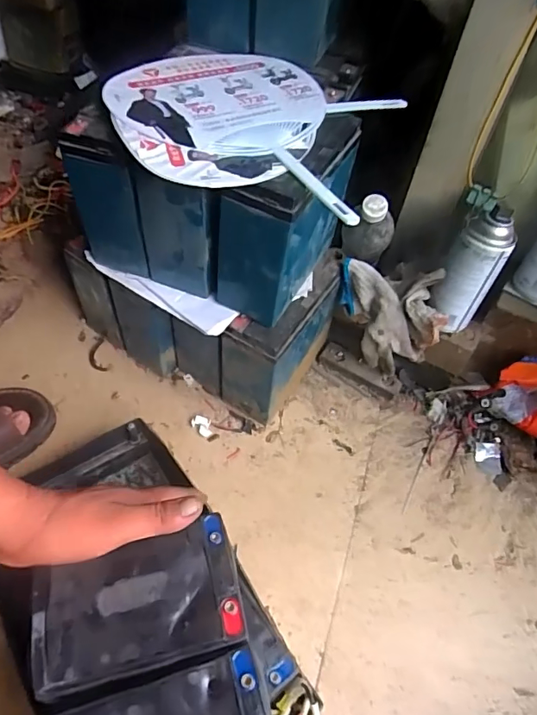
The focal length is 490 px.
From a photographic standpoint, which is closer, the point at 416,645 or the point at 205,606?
the point at 205,606

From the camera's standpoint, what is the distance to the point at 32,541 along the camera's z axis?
331mm

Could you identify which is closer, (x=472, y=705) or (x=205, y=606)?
(x=205, y=606)

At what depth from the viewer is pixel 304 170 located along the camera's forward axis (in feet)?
1.480

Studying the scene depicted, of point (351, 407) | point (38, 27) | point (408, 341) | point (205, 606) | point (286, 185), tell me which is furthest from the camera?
point (38, 27)

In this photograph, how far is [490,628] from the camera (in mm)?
548

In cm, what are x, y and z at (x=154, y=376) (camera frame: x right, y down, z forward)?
(-16.6, 2.8, 71.1)

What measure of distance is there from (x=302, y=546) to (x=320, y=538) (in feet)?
0.081

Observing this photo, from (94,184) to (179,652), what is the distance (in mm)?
439

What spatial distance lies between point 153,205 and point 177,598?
0.366 metres

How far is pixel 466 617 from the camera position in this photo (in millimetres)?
551

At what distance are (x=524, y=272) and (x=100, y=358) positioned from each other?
587 millimetres

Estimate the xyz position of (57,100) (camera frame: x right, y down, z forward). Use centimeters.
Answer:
(-45.6, -55.5, 105.8)

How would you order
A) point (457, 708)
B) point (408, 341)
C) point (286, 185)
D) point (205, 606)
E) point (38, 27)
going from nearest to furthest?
1. point (205, 606)
2. point (286, 185)
3. point (457, 708)
4. point (408, 341)
5. point (38, 27)

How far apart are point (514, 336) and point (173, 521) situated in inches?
20.90

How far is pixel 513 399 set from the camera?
26.95 inches

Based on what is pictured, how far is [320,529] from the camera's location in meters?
0.602

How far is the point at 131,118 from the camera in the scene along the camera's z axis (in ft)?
1.537

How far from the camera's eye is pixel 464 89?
1.763 feet

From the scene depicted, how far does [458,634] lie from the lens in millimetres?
539

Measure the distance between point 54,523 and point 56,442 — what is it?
33.3 centimetres

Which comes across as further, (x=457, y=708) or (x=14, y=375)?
(x=14, y=375)

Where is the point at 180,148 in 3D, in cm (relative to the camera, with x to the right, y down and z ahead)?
(-8.1, -19.1, 45.0)
